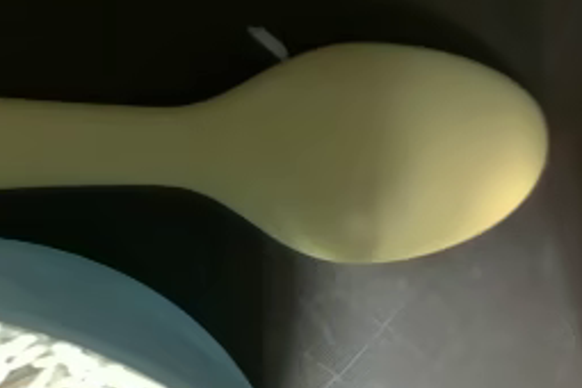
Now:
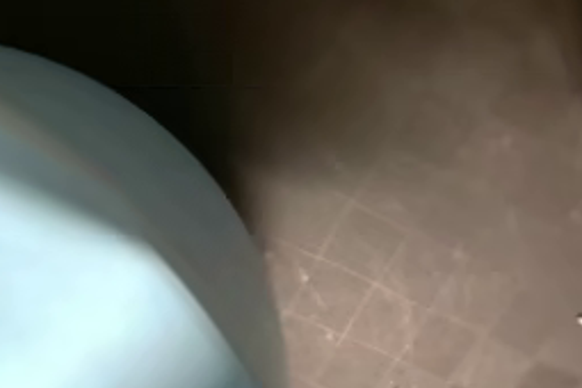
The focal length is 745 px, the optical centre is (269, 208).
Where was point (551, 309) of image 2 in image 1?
out of view
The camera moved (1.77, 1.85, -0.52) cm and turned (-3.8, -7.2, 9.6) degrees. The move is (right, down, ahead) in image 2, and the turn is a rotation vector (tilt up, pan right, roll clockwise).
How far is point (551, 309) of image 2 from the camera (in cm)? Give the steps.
Same point in image 1: out of view, so can't triangulate
Depth by eye ≈ 14.5 cm
